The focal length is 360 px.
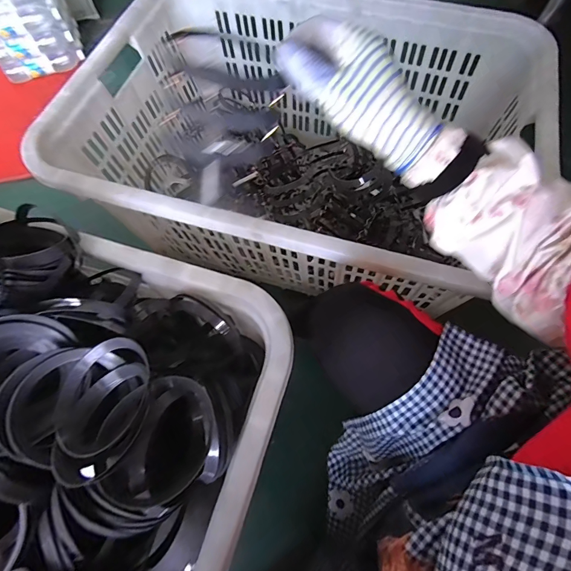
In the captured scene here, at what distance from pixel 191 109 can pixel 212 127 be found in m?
0.072

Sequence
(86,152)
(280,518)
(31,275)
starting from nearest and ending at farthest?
(31,275), (86,152), (280,518)

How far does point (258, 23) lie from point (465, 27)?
44.2 cm

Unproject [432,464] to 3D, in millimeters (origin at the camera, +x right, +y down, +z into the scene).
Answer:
(152, 181, 382)

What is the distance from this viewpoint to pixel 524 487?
229 mm

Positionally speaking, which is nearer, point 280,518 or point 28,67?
point 280,518

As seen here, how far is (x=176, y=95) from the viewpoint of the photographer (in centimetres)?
85.6

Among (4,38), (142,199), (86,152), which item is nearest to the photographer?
(142,199)

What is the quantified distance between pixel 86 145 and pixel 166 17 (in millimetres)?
343

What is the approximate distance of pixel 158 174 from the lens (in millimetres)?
866

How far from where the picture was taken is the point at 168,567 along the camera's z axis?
16.67 inches

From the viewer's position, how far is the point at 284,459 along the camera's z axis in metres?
0.794

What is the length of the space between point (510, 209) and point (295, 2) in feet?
2.252

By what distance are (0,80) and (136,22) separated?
2.594 ft

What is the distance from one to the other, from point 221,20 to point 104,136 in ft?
1.291

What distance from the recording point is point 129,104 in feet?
2.409

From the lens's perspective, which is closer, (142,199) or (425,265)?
(425,265)

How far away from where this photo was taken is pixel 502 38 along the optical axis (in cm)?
61.7

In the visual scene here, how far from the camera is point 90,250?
505 mm

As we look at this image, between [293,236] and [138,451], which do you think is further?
[293,236]

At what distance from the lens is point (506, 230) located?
303mm

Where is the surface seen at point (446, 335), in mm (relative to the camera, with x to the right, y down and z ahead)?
(178, 52, 392)

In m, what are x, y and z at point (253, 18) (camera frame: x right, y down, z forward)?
(-0.071, -0.604, 0.763)
